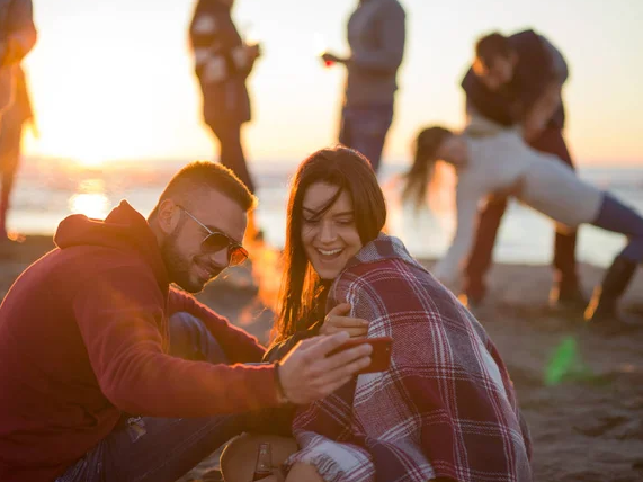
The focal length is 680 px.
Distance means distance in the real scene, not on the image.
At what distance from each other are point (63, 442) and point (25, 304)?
0.42 metres

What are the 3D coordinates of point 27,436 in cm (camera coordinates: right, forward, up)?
(-81, 190, -54)

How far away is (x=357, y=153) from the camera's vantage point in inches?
98.8

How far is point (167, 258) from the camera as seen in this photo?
86.0 inches

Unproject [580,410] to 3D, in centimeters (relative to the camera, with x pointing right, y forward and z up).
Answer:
(149, 393, -97)

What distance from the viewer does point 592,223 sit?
5.48 m

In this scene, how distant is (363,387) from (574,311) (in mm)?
4853

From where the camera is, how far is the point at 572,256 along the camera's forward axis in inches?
248

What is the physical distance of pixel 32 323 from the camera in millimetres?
1848

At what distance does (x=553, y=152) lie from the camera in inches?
235

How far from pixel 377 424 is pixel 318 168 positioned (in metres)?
0.92

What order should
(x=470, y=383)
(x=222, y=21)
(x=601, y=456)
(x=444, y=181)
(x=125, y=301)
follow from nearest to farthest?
(x=125, y=301)
(x=470, y=383)
(x=601, y=456)
(x=444, y=181)
(x=222, y=21)

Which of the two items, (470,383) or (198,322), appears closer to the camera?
(470,383)

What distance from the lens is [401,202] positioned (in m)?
4.64

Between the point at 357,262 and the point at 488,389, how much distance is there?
57 centimetres

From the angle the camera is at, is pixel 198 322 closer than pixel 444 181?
Yes

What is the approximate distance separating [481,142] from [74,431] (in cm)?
408

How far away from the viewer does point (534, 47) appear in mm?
5570

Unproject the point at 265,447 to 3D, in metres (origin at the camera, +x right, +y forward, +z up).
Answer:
(-0.18, 2.19, -0.66)

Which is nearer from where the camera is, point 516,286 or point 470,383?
point 470,383

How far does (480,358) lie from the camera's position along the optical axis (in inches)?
83.3

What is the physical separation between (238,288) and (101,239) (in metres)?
4.36

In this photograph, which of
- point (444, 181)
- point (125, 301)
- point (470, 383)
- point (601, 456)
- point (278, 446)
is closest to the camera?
point (125, 301)
